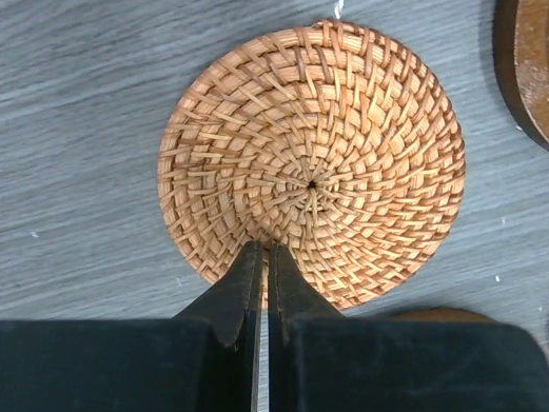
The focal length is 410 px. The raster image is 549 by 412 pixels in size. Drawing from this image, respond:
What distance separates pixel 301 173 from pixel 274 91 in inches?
1.06

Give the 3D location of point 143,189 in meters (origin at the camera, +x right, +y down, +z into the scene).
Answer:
(-0.046, -0.006, 0.144)

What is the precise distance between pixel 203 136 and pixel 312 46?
0.042m

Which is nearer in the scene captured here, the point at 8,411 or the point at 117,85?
the point at 8,411

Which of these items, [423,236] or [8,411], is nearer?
[8,411]

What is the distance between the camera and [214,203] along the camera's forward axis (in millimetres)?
135

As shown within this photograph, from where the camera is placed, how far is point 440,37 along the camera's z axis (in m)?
0.129

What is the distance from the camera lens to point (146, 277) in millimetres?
160

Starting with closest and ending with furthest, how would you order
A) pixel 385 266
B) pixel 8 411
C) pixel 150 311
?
pixel 8 411 → pixel 385 266 → pixel 150 311

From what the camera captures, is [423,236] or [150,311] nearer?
[423,236]

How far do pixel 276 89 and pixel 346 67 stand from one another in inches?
0.84

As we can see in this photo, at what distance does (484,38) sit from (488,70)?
1.0 centimetres

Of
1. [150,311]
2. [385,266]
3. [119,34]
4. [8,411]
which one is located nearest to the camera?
[8,411]

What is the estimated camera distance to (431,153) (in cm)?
13.1

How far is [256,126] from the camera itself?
12.6cm

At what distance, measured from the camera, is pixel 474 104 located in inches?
5.48

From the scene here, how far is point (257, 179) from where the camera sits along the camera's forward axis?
0.132 meters

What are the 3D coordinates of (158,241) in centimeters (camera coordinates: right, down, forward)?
(-4.3, 1.3, 15.4)

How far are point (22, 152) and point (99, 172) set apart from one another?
0.084ft

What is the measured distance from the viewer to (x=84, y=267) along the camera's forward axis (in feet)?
0.513

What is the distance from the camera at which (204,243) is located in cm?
13.9

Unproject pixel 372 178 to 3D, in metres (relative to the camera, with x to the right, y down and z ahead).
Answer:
(0.031, -0.009, 0.133)

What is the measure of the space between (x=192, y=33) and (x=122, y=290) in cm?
10.0
